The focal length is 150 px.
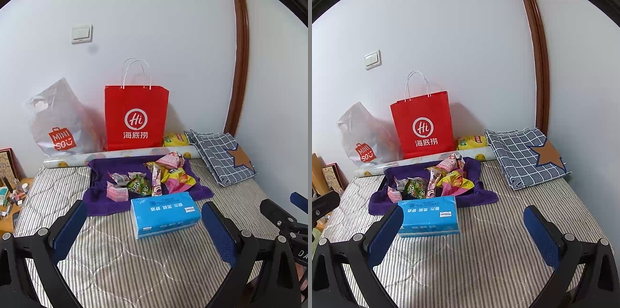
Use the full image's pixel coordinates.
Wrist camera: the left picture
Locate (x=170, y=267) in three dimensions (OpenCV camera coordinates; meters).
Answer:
(0.040, 0.243, 0.241)

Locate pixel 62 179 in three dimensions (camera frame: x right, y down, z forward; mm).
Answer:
(-312, 86, 427)

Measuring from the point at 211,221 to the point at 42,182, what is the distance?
1.748ft

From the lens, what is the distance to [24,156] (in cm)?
55.9

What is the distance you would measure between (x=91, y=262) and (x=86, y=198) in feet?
0.541

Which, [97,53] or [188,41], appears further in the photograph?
[188,41]

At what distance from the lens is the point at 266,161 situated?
22.15 inches

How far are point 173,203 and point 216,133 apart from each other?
2.118 ft

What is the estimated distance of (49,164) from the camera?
446 millimetres

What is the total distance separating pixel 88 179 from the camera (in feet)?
1.487

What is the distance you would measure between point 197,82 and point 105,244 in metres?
0.744

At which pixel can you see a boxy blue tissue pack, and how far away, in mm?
[164,214], 302 mm

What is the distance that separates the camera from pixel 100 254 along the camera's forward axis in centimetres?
24.8

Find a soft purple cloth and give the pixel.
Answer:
[99,201]

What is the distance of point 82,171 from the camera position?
0.478 metres

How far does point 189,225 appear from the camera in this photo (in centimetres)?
32.7

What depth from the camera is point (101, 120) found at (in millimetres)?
617

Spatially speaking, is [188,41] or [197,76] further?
[197,76]

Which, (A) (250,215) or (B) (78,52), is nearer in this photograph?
(A) (250,215)
